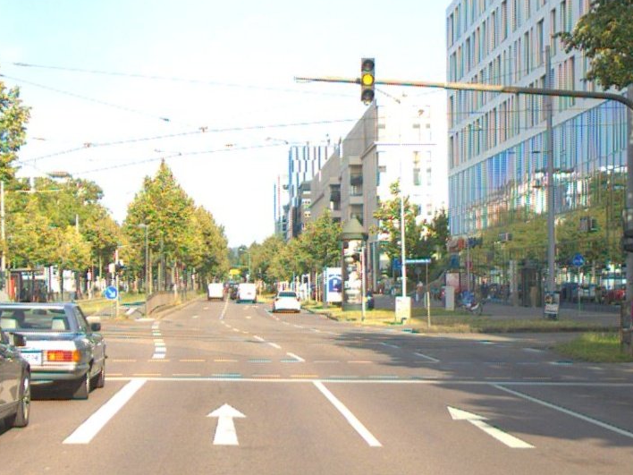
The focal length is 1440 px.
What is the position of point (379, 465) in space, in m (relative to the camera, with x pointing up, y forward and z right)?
(-1.95, 12.87, 0.57)

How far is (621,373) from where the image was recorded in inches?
1086

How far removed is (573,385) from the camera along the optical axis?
24.1 m

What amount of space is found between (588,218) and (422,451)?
67168 millimetres

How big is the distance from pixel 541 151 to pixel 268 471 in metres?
54.8

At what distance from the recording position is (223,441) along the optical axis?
14.7m

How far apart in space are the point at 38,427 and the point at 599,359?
57.6ft

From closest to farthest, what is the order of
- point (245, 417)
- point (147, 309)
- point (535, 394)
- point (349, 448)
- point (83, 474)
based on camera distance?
point (83, 474) → point (349, 448) → point (245, 417) → point (535, 394) → point (147, 309)

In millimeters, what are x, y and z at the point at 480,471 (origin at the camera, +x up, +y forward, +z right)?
(-1953, 12589, 1435)

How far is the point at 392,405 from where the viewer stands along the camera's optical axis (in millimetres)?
19442

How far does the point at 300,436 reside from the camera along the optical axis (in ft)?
50.4

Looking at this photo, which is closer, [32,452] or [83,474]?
[83,474]

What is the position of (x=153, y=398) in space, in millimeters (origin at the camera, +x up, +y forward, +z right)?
(-2157, 20187, -2290)

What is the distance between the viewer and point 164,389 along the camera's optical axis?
72.3ft

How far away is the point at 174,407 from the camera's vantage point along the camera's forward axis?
1873cm

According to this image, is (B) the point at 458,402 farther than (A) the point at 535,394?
No

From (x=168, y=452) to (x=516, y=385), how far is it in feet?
38.1

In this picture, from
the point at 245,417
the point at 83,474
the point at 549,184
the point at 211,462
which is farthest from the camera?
the point at 549,184

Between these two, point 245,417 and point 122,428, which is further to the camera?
point 245,417

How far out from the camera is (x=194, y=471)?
1220 centimetres

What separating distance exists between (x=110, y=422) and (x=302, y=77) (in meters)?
13.0

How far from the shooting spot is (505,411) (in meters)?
18.7

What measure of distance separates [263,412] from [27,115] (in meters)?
15.3
